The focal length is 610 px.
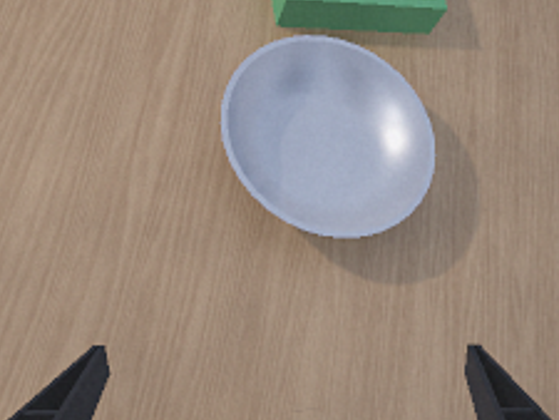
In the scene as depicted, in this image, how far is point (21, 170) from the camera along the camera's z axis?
278mm

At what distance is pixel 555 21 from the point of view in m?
0.40

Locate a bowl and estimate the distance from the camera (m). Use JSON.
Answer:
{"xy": [326, 135], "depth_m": 0.317}

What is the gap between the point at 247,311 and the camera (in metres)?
0.28

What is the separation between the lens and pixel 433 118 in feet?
1.12
